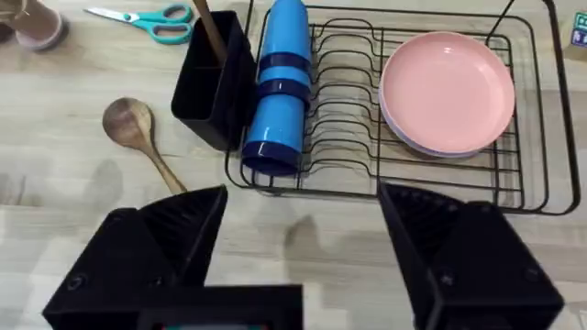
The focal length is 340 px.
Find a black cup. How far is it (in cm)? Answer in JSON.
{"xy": [216, 97], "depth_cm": 37.5}
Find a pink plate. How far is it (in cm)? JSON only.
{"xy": [447, 93], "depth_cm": 47.3}
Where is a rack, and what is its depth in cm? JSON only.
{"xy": [523, 170], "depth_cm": 47.6}
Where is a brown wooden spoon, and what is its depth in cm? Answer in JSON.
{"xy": [127, 119], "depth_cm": 51.6}
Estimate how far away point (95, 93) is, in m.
0.541
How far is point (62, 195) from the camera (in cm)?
49.5
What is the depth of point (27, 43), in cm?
55.7
